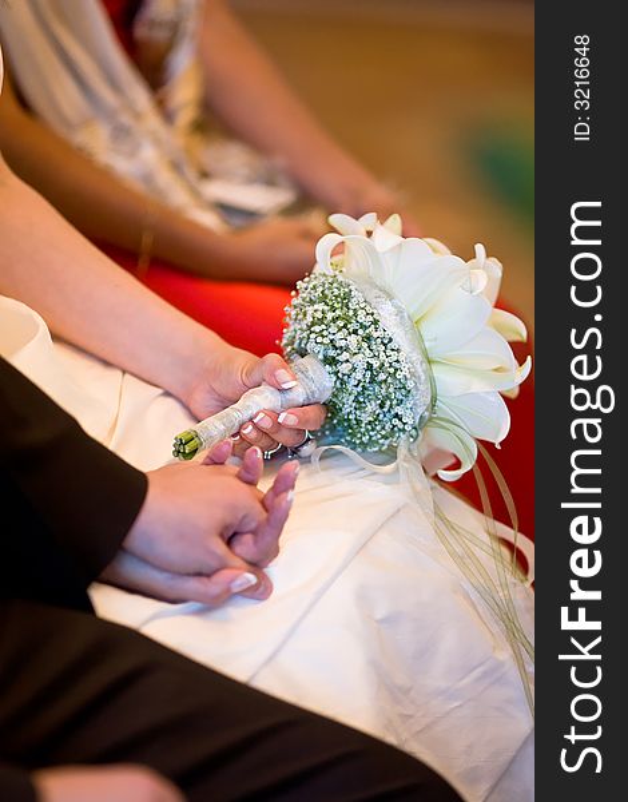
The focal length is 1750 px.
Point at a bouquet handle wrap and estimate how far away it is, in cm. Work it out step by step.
Position in the image: (254, 404)
Opposite edges: (173, 451), (326, 372)
Size in the image = √((326 − 173)² + (451 − 372)²) = 172 px
True size ≈ 15.0 cm
Distance = focal length × true size ÷ size in the image = 1750 × 15.0 ÷ 172 = 152.6 cm
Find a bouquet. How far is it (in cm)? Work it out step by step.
Position in the image: (402, 378)
Opposite edges: (330, 218), (531, 707)
Size in the image = √((531 − 330)² + (707 − 218)²) = 529 px
True size ≈ 46.1 cm
Distance = focal length × true size ÷ size in the image = 1750 × 46.1 ÷ 529 = 152.5 cm
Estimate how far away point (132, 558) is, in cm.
139.2
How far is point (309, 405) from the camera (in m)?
1.528
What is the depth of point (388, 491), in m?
1.528
